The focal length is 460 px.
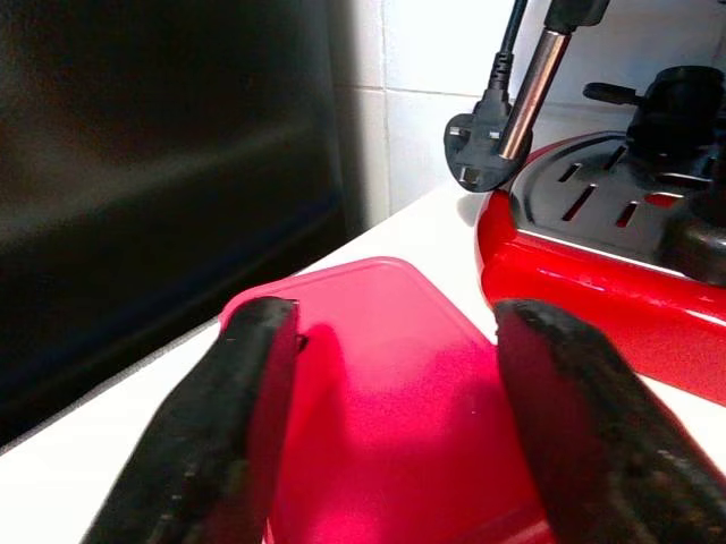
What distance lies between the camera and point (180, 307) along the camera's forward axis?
37.3cm

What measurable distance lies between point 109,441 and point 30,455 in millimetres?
31

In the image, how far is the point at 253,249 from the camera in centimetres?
41.6

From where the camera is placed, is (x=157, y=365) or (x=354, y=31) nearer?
(x=157, y=365)

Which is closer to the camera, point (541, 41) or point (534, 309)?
point (534, 309)

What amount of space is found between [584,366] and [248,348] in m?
0.053

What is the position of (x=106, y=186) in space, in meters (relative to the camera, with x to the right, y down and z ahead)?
(-0.169, -0.053, 0.302)

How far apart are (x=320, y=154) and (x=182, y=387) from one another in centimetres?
39.6

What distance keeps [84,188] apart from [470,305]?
0.251 m

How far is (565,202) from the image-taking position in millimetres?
243

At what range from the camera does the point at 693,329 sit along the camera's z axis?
169mm

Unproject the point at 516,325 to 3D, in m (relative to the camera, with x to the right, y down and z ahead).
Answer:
(0.031, 0.012, 0.092)

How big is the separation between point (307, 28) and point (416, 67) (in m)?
0.121

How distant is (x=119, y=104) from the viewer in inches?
11.55

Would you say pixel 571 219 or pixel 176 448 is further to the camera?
pixel 571 219

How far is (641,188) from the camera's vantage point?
24.9 cm

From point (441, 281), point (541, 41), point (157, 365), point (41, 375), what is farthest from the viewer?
point (41, 375)

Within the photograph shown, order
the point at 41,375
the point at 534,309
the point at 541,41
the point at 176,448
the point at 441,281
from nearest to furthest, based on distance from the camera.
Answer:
the point at 176,448, the point at 534,309, the point at 541,41, the point at 441,281, the point at 41,375

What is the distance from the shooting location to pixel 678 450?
2.37 inches

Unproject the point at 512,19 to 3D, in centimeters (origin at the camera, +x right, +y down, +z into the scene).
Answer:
(8.0, -13.1, 24.2)

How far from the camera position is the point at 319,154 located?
1.453 feet

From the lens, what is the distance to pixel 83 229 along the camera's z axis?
0.299m

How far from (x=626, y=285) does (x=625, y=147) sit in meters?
0.162
